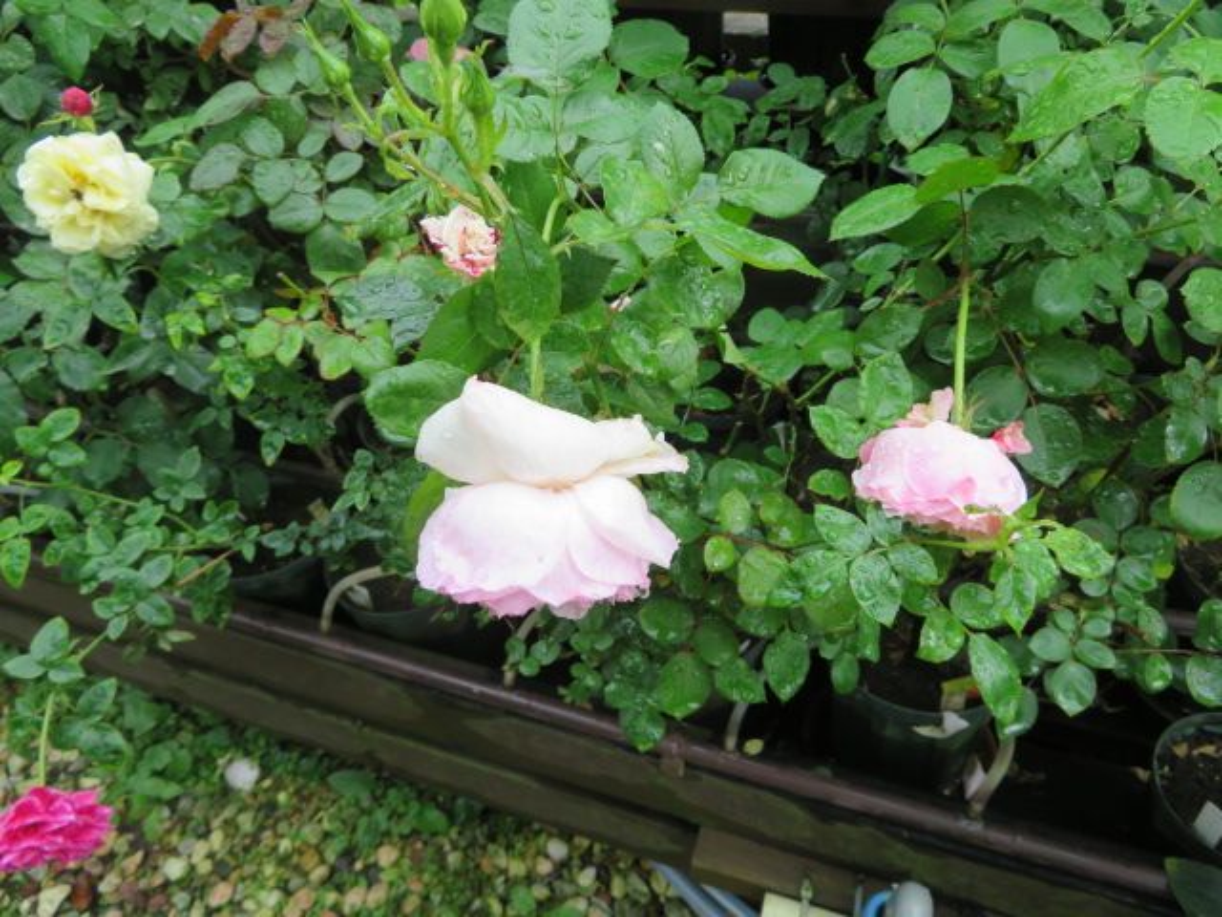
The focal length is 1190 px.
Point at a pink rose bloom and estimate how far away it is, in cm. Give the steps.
Pixel: (539, 505)
Endpoints: (417, 457), (676, 543)
Span in the image = sqrt((676 - 417)^2 + (543 - 457)^2) = 273 px
Physical span ≈ 11.8 cm
Depth = focal length * physical span / span in the image = 1190 * 11.8 / 273 = 51.4 cm
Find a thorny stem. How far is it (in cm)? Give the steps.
Pixel: (963, 329)
Endpoints: (959, 425), (961, 195)
Span in the image = sqrt((961 - 959)^2 + (425 - 195)^2) = 230 px
Physical span ≈ 12.6 cm
Depth = focal length * physical span / span in the image = 1190 * 12.6 / 230 = 65.2 cm
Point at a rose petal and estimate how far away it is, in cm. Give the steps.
Pixel: (533, 442)
Endpoints: (421, 430), (686, 461)
Span in the image = sqrt((686 - 421)^2 + (461 - 430)^2) = 267 px
Physical span ≈ 11.5 cm
Depth = focal length * physical span / span in the image = 1190 * 11.5 / 267 = 51.3 cm
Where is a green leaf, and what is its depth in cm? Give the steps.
Pixel: (745, 243)
Endpoints: (678, 218), (823, 276)
Span in the image = sqrt((823 - 678)^2 + (276 - 218)^2) = 156 px
Physical span ≈ 7.1 cm
Depth = focal length * physical span / span in the image = 1190 * 7.1 / 156 = 54.2 cm
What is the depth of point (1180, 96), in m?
0.57
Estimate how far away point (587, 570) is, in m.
0.51
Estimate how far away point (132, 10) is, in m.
0.98
